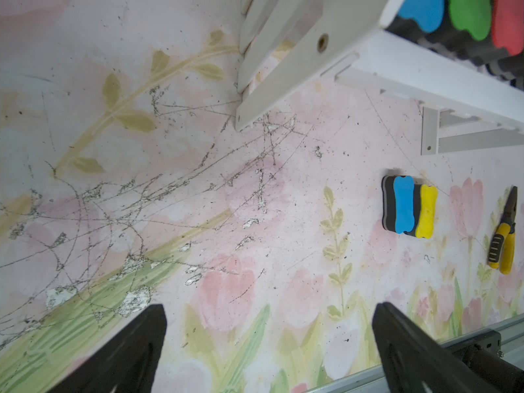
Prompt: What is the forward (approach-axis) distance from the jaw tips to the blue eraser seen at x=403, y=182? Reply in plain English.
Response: Something like 20.4 cm.

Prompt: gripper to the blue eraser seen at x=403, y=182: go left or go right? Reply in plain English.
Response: Right, I think.

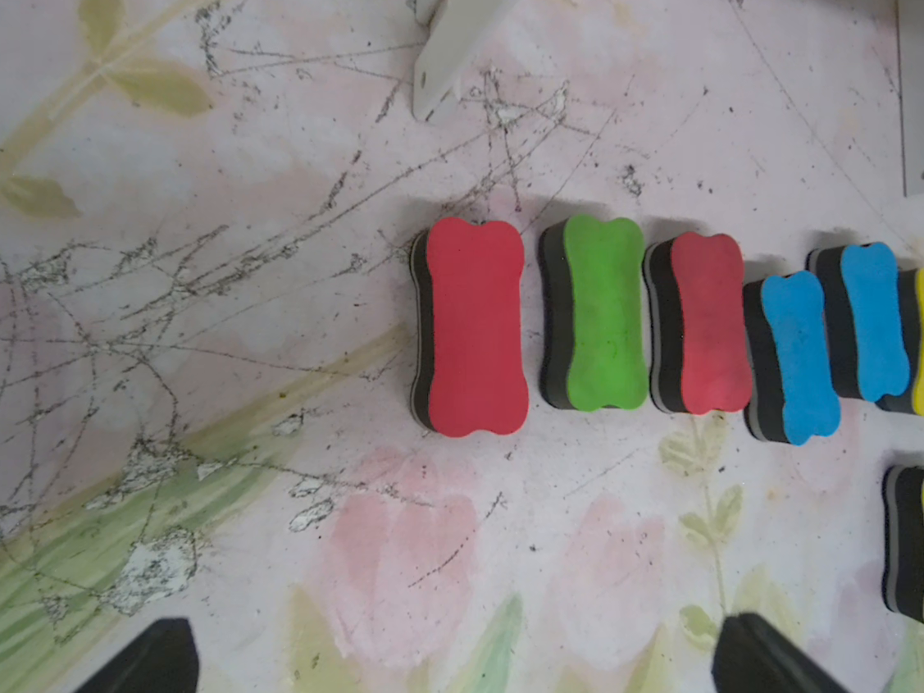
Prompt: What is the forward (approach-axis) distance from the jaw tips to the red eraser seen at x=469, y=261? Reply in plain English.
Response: Something like 12.2 cm.

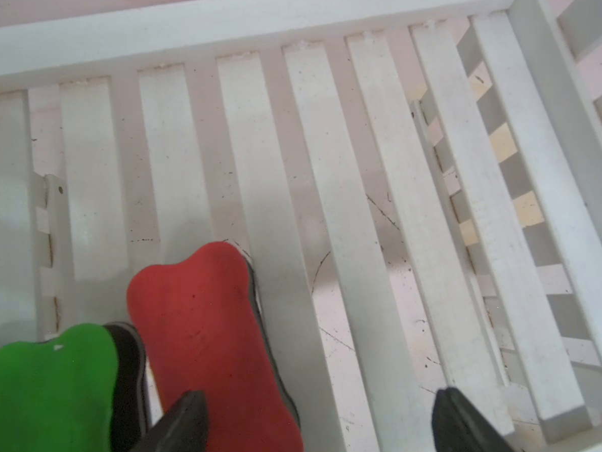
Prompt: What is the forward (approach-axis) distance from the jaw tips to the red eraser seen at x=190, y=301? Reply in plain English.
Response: Something like 2.0 cm.

